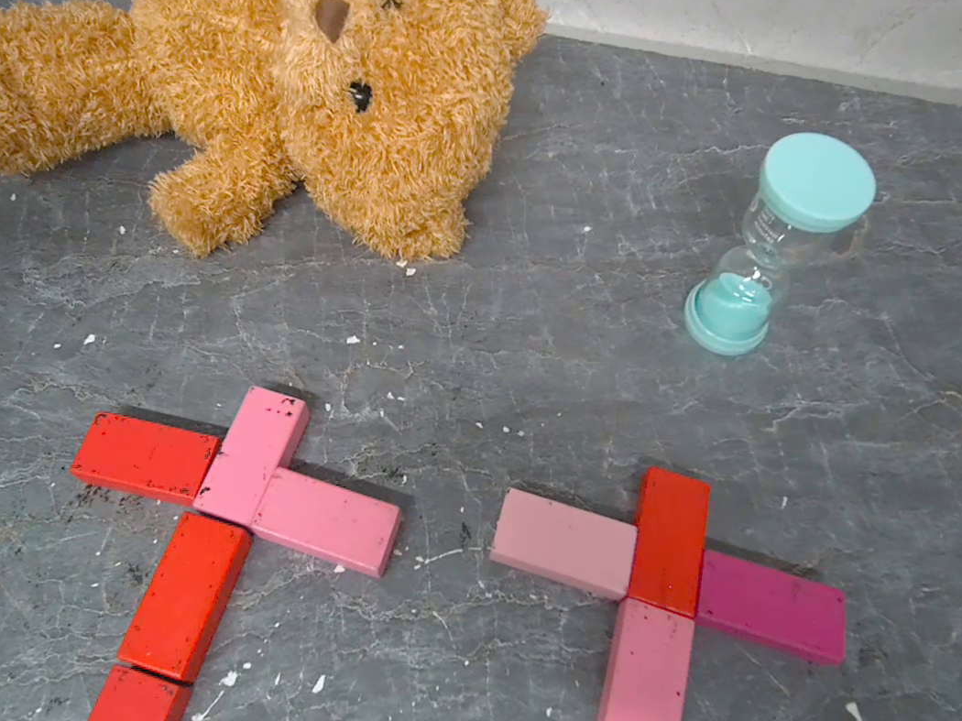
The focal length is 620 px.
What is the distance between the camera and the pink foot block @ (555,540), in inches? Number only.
10.6

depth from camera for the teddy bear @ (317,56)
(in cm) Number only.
27.6

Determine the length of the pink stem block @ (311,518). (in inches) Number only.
2.4

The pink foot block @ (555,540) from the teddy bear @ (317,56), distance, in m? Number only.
0.227

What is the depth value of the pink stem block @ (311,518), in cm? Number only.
27.2

